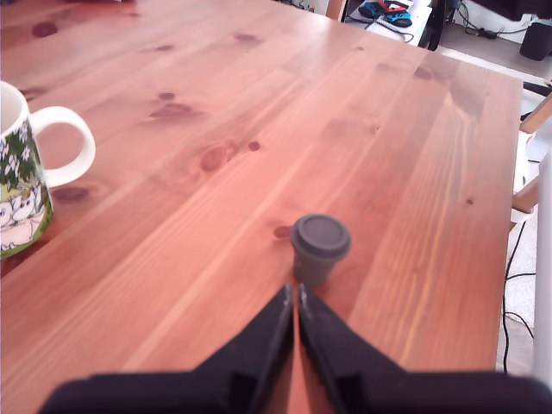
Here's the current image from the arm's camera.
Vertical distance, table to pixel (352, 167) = 0.0 inches
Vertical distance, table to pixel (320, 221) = 1.6 inches
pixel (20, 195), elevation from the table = 1.6 inches
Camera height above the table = 8.1 inches
